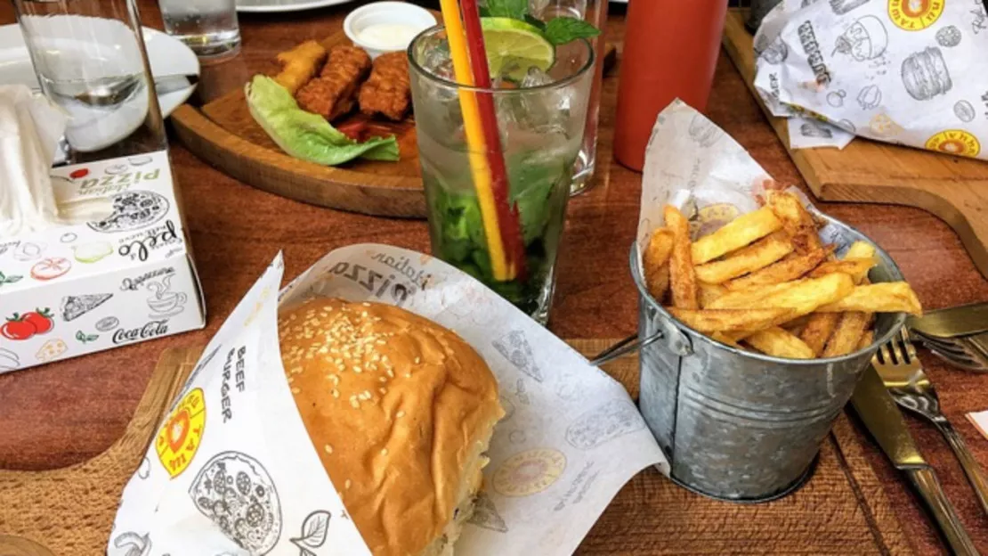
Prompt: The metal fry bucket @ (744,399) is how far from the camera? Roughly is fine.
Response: 0.48 metres.

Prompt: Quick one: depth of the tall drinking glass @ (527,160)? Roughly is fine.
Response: 0.54 metres.

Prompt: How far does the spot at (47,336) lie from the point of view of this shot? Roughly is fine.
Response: 0.55 metres.

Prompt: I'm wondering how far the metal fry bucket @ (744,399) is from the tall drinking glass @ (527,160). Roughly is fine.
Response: 0.14 metres.

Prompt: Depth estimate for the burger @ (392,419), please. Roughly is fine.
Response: 0.47 metres.

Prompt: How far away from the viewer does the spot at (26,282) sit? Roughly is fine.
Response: 0.53 metres.

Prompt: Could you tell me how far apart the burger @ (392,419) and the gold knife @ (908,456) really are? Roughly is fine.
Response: 0.21 metres.

